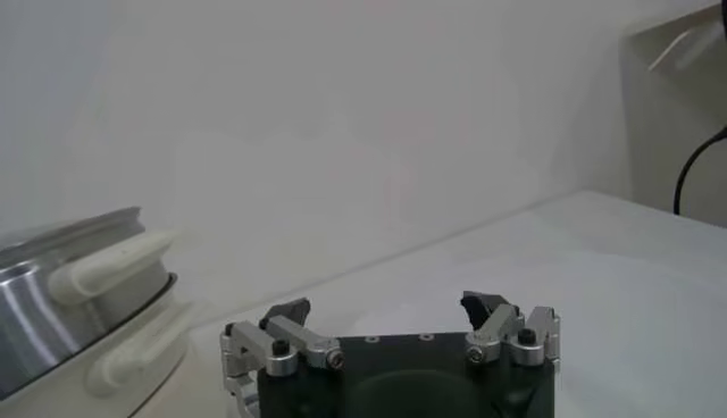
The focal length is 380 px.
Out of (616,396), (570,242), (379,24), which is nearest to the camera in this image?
(616,396)

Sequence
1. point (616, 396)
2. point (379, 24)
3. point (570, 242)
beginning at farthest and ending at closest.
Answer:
point (379, 24)
point (570, 242)
point (616, 396)

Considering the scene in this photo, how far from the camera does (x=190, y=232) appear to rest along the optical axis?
611mm

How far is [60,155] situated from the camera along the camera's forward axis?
0.586 m

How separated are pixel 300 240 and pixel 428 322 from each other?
1.047ft

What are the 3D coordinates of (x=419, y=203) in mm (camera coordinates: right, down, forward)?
(84, -19, 592)

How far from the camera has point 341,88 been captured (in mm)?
550

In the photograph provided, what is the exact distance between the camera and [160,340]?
0.267 metres

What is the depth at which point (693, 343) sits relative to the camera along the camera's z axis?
0.714 feet

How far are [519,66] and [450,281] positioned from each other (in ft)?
1.110

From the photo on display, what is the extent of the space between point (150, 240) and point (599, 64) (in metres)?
0.613

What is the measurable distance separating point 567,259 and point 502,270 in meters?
0.066

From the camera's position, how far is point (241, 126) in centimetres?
56.7

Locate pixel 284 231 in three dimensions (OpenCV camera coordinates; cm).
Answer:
(-13.3, 2.4, 60.7)

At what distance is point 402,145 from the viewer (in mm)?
570

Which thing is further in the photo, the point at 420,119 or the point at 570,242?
the point at 420,119

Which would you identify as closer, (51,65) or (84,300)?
(84,300)

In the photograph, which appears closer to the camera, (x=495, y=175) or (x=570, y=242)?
(x=570, y=242)

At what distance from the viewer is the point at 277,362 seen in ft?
0.452

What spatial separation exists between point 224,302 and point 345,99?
0.394 meters

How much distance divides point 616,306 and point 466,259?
217 millimetres

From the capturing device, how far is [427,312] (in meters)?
0.360

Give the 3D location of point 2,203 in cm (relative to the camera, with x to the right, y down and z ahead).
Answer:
(-59.5, -2.0, 60.7)
